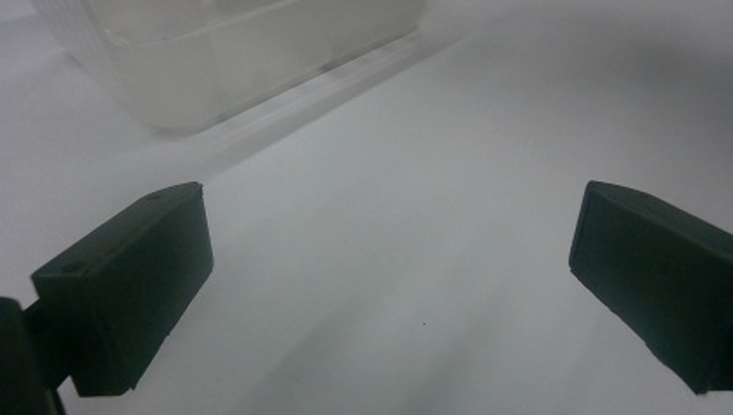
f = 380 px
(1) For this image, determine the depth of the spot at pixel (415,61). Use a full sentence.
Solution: The estimated depth of the spot at pixel (415,61) from the camera is 260 mm.
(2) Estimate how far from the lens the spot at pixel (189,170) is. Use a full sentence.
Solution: The z-distance from the camera to the spot at pixel (189,170) is 173 mm.
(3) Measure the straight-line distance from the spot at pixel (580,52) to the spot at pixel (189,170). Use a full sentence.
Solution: The spot at pixel (580,52) and the spot at pixel (189,170) are 299 mm apart.
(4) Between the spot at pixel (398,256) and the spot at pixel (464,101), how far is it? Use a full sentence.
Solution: A string stretched from the spot at pixel (464,101) to the spot at pixel (398,256) would measure 128 mm.
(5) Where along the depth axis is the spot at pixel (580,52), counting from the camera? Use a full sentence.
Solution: The depth at the spot at pixel (580,52) is 296 mm.
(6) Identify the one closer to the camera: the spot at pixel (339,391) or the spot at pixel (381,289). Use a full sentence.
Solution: Of the two, the spot at pixel (339,391) and the spot at pixel (381,289), the one nearest the camera is the spot at pixel (339,391).
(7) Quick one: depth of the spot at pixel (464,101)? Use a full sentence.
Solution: The photo places the spot at pixel (464,101) at a depth of 234 mm.
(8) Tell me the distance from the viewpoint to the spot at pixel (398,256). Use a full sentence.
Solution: The estimated depth of the spot at pixel (398,256) from the camera is 152 mm.
